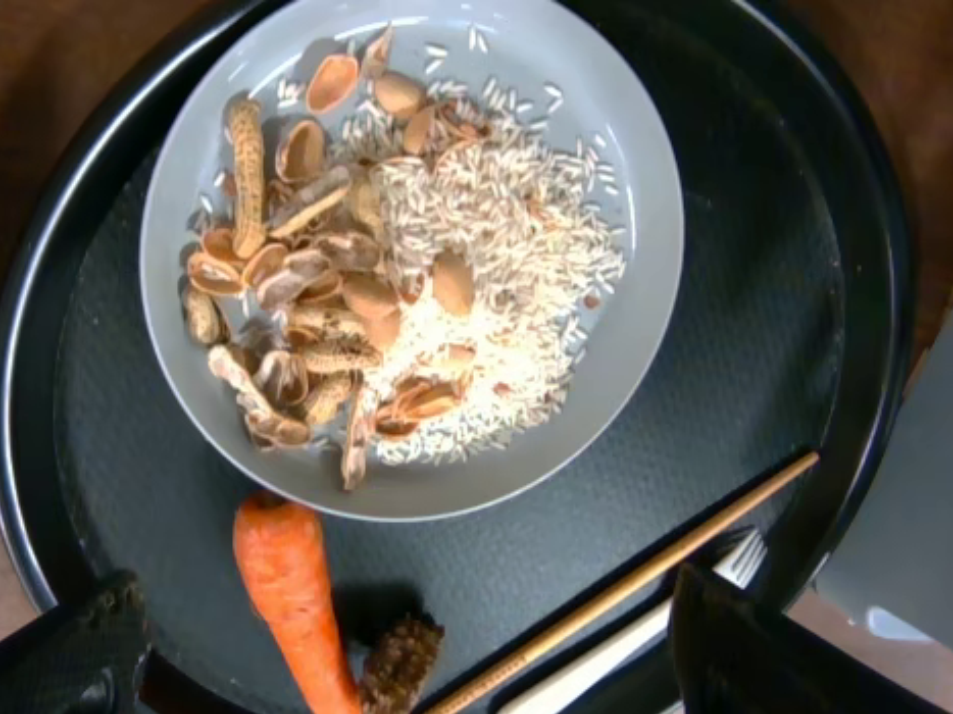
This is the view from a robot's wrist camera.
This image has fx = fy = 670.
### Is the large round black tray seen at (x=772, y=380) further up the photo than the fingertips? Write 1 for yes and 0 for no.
1.

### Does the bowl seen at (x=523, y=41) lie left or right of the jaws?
Right.

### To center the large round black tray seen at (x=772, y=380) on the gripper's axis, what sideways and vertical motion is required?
16.0 centimetres right, 6.2 centimetres down.

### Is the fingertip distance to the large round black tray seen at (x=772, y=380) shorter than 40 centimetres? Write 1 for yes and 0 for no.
1

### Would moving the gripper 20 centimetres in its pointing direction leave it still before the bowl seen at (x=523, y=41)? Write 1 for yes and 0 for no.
0

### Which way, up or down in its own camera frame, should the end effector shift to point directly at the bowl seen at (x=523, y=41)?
Up.

